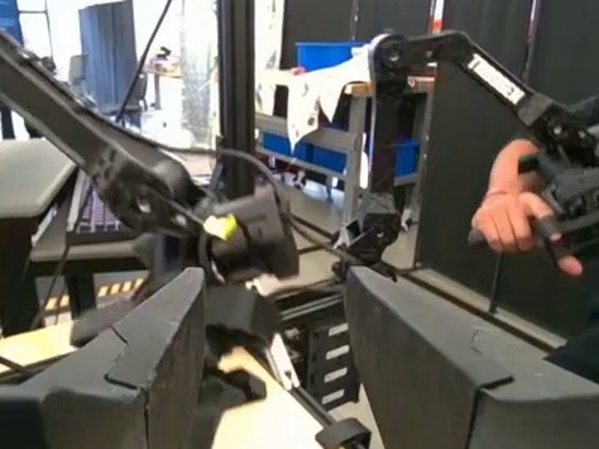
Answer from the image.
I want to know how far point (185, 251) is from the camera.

400 mm

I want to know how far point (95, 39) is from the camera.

4372 mm

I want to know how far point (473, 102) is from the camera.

2293 mm

